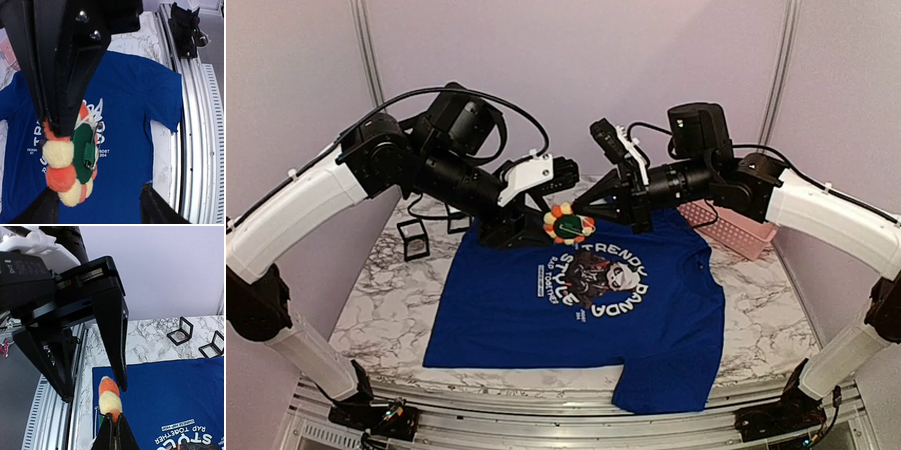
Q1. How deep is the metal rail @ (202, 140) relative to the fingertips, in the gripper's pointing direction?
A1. 0.225 m

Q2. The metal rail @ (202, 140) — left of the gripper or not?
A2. No

